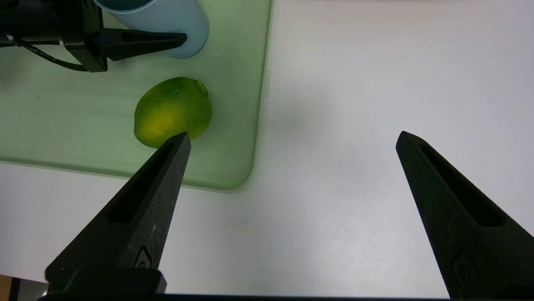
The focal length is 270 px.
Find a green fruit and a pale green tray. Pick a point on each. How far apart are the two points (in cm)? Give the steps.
Green fruit: at (173, 109), depth ≈ 25.7 cm
Pale green tray: at (67, 108), depth ≈ 33.7 cm
Offset across the image ≈ 16.2 cm
Depth offset = 33.7 − 25.7 = 8.0 cm
Total distance = √(offset across the image² + depth offset²) = √(16.2² + 8.0²) = 18.1 cm
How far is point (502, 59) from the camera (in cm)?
28.2
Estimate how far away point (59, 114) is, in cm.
33.8
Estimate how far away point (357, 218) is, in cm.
29.2
